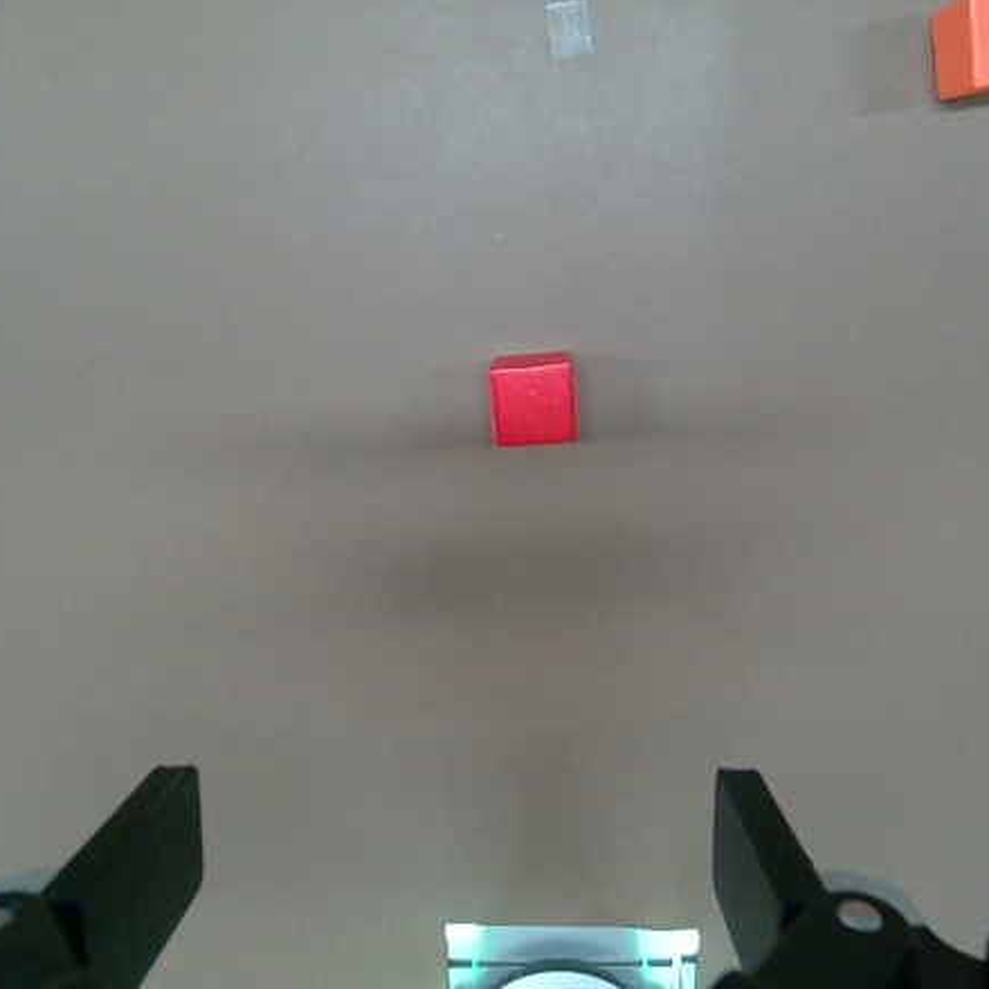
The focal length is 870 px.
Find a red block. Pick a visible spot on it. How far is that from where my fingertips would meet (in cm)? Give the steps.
Where the fingertips would meet: pixel (460, 788), depth ≈ 16.4 cm
Red block: pixel (536, 410), depth ≈ 52.0 cm
Forward = object depth - fingertip depth = 52.0 - 16.4 = 35.6 cm
Right of the fingertips ≈ 2.3 cm
Down from the fingertips ≈ -9.1 cm
Straight-line distance = √(forward² + right² + down²) = √(35.6² + 2.3² + (-9.1)²) = 36.8 cm
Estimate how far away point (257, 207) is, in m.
0.54
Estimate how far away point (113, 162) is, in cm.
53.8
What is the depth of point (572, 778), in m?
0.64
